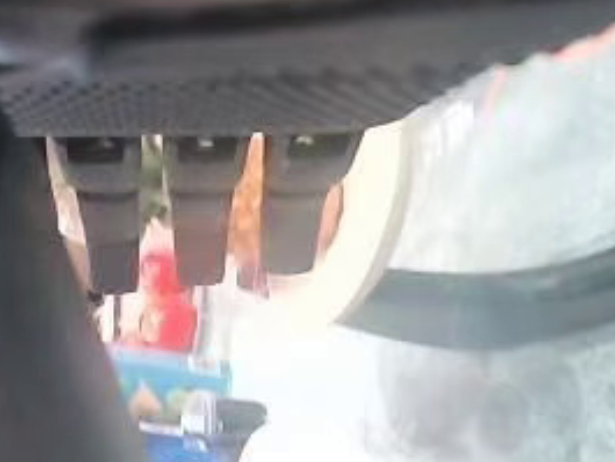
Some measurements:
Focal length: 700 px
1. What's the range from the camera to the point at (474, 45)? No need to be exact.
6cm
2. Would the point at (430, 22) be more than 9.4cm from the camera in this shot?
No
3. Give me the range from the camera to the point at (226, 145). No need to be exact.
11cm
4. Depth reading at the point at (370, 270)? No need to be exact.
67cm
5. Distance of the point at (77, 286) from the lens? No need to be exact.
7cm
